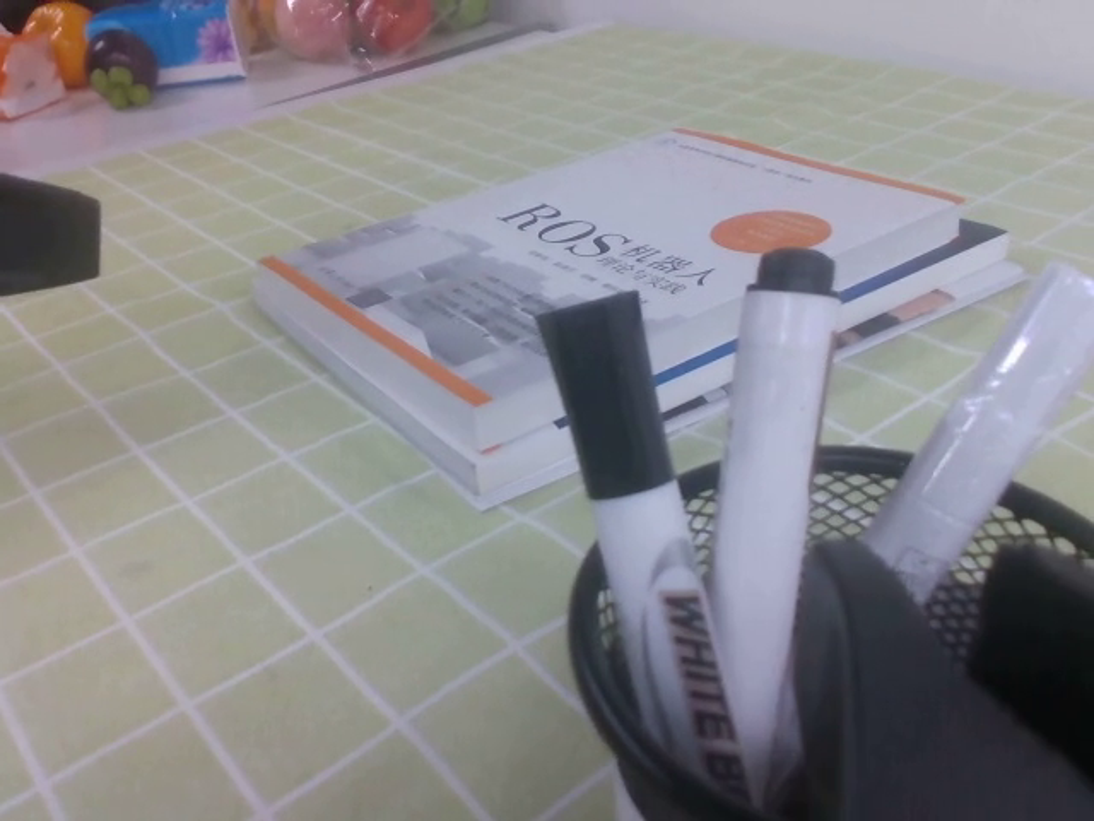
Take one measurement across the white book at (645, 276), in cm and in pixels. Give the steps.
Real size ≈ 27.5 cm
Edges: (352, 368), (928, 188)
Size in pixels = √((928 − 352)² + (368 − 188)²) = 603 px
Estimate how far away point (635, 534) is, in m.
0.162
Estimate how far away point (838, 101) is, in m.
0.740
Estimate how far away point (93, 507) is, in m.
0.374
